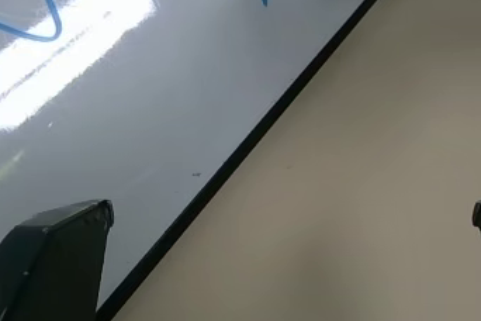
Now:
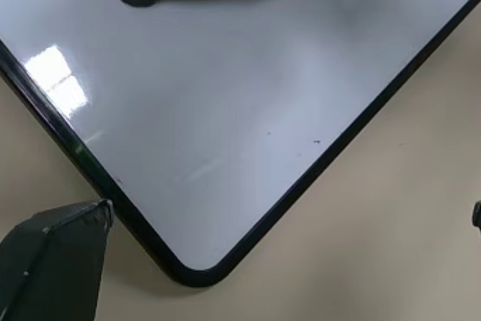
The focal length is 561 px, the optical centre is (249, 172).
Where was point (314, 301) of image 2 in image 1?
out of view
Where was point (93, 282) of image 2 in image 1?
on the gripper
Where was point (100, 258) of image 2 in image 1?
on the gripper
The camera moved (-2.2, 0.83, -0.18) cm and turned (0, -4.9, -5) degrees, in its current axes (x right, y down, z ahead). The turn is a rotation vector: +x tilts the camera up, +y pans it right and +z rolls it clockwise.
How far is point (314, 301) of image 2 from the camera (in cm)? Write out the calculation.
Match in image 1: out of view, so can't triangulate
Depth by eye ≈ 16.5 cm
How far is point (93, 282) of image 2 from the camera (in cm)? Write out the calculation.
Match in image 1: it moves with the camera, so can't triangulate
Depth by eye ≈ 9.4 cm
